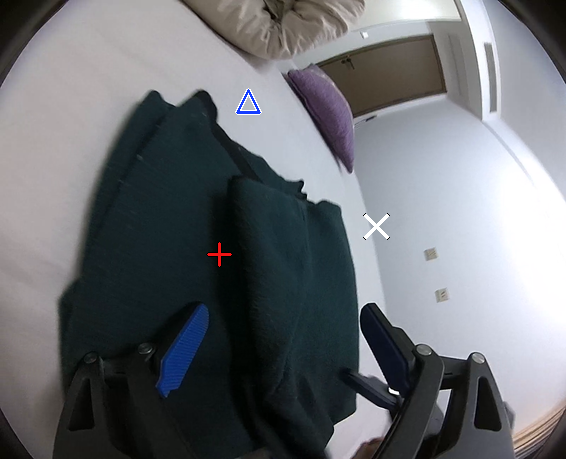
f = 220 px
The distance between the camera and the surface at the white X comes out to 1643 millimeters.
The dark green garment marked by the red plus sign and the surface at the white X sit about 1710 millimeters from each other.
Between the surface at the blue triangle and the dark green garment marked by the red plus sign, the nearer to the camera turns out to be the dark green garment marked by the red plus sign.
